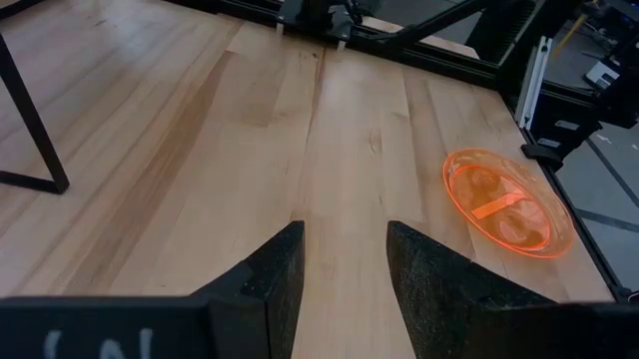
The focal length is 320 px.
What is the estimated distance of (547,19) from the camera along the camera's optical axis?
20.02 inches

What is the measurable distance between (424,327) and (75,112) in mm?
373

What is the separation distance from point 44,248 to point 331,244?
0.701 ft

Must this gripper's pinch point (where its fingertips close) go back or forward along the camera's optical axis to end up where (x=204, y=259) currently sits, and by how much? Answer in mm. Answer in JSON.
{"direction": "forward", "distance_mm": 139}

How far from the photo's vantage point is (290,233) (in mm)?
94

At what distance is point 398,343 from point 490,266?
13.5 centimetres

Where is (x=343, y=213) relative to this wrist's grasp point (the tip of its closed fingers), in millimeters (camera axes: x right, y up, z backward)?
(11, -11, -204)

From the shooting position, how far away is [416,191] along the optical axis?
1.180 ft

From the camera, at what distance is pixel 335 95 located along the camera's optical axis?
0.451 m

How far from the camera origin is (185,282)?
23.4 cm

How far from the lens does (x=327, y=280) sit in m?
0.263

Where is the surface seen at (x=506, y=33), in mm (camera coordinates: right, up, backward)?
(606, 490, -1049)

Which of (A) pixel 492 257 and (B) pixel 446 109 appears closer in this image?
(A) pixel 492 257

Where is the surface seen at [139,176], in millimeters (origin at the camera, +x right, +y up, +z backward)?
(-161, 6, -284)

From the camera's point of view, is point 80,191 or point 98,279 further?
point 80,191

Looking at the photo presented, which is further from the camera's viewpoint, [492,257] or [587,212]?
[587,212]

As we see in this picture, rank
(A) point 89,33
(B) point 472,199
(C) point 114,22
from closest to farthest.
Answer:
(B) point 472,199 < (A) point 89,33 < (C) point 114,22

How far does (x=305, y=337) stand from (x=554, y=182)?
407 millimetres

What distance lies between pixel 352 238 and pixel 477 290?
9.29 inches

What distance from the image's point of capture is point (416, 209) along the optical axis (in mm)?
340

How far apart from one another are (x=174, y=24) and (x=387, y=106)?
337mm

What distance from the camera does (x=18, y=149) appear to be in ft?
0.895

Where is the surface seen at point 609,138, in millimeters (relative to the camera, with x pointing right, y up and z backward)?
(2426, 378, -2695)

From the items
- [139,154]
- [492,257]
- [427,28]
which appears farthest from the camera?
[427,28]

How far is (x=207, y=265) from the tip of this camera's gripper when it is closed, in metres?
0.174

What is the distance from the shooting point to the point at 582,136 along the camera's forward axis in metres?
0.632

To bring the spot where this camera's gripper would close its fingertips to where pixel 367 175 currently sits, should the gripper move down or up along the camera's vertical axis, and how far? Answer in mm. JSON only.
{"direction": "up", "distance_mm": 28}
